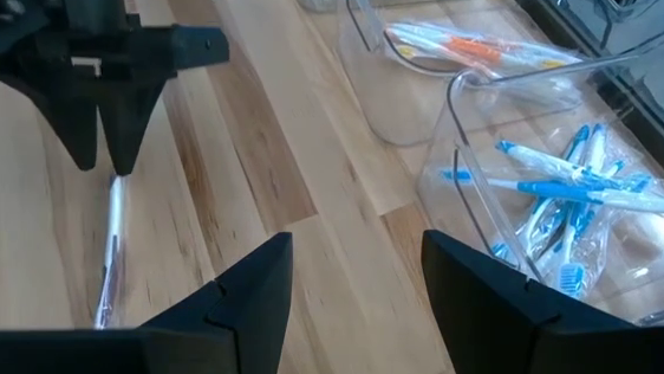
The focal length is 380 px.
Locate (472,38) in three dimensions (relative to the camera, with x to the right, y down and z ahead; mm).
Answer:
(141, -149, 380)

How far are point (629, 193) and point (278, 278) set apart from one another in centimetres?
30.9

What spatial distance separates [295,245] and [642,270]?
26.2 cm

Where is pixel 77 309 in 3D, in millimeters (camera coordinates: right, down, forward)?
(-167, 80, 248)

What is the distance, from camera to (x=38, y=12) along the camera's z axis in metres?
0.189

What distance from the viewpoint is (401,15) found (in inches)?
15.97

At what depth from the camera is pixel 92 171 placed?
29.8cm

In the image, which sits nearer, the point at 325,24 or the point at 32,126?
the point at 32,126

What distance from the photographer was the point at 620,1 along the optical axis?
350mm

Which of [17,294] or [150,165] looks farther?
[150,165]

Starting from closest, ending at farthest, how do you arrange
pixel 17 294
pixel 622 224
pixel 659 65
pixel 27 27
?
pixel 27 27 < pixel 17 294 < pixel 622 224 < pixel 659 65

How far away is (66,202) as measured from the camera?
0.930 ft

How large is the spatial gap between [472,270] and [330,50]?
33.8cm

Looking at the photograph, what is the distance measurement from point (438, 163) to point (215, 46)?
0.201 metres

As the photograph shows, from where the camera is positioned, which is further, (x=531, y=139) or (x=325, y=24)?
(x=325, y=24)

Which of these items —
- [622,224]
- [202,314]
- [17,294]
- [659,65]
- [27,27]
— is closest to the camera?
[202,314]

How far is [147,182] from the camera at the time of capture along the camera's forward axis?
0.297 m

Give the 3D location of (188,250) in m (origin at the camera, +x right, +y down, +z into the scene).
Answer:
(-0.103, 0.045, 0.274)

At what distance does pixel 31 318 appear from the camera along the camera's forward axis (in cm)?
24.3

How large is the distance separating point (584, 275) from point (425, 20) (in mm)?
287

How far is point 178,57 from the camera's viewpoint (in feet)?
0.689

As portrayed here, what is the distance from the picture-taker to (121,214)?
0.926ft

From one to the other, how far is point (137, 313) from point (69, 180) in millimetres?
124
